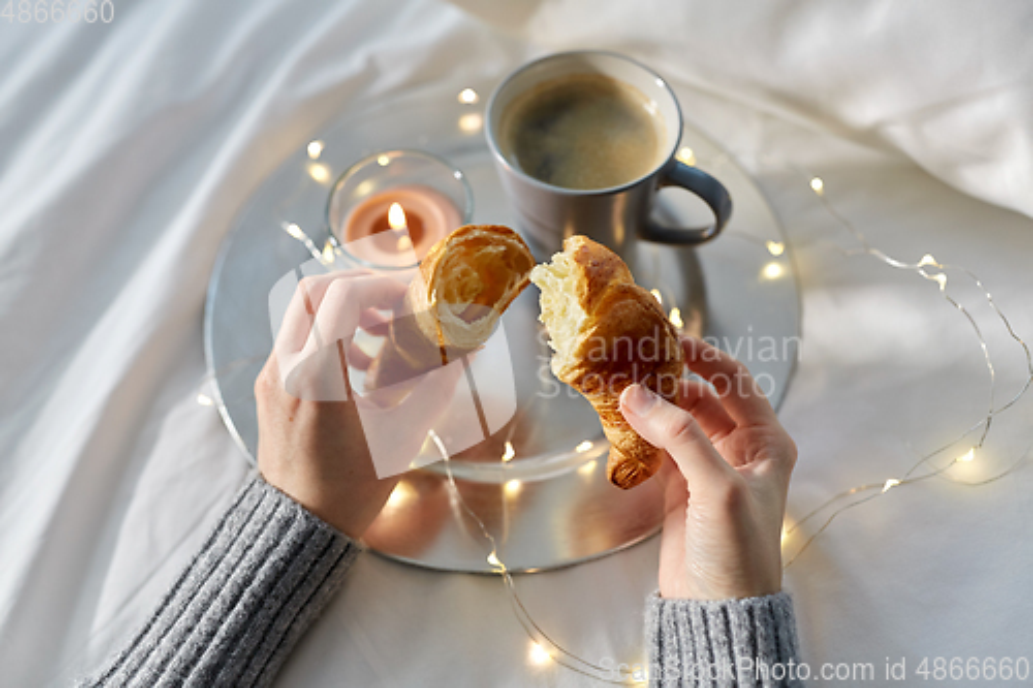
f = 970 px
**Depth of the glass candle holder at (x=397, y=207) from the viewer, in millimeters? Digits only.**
511

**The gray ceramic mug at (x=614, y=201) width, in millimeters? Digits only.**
124

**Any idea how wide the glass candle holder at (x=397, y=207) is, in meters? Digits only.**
0.080

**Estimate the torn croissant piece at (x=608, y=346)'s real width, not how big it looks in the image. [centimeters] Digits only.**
5.1

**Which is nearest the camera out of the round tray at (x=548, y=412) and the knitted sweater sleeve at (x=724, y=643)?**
knitted sweater sleeve

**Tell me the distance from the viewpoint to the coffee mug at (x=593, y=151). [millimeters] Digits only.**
497

